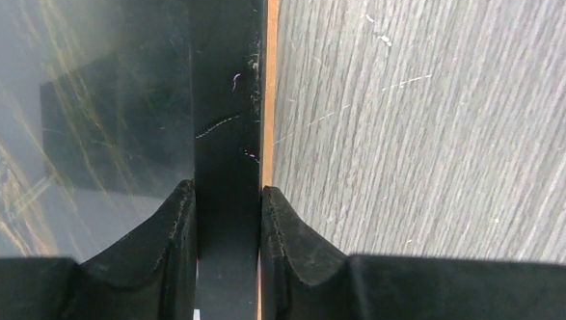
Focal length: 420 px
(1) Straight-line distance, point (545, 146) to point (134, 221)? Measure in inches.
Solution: 7.4 in
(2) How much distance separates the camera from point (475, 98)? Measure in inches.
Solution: 7.3 in
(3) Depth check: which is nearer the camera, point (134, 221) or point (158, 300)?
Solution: point (158, 300)
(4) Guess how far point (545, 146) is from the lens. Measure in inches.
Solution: 7.7 in
